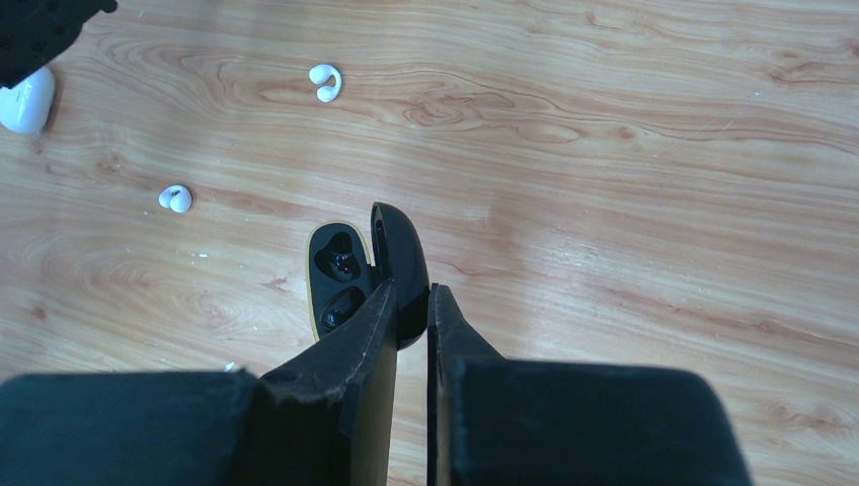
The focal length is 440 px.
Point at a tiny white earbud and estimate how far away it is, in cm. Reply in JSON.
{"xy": [323, 71], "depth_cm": 33.5}
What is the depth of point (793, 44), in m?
0.28
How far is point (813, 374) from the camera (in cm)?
28.6
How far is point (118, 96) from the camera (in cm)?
39.0
